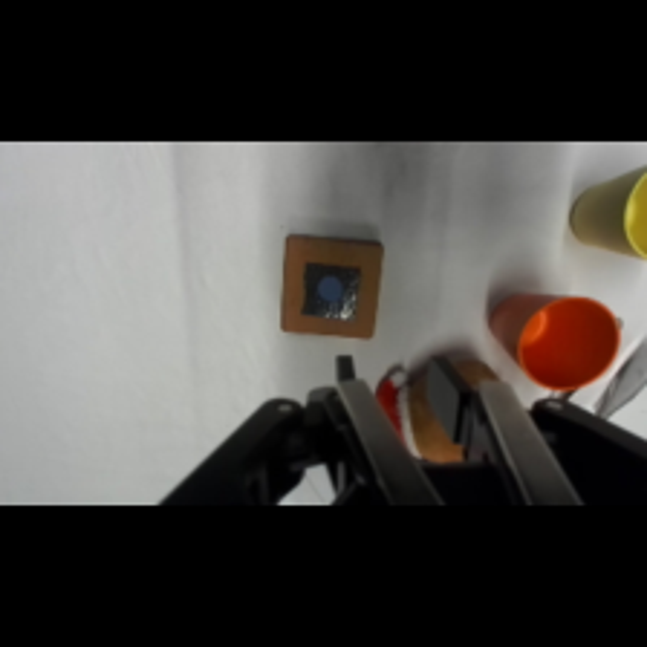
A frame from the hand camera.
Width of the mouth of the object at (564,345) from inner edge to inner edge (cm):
7
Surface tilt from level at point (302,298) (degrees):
3
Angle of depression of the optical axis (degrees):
77
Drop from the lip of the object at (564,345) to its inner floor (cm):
8
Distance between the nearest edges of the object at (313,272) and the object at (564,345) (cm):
11
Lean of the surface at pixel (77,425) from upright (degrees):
90
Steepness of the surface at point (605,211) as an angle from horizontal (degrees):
81
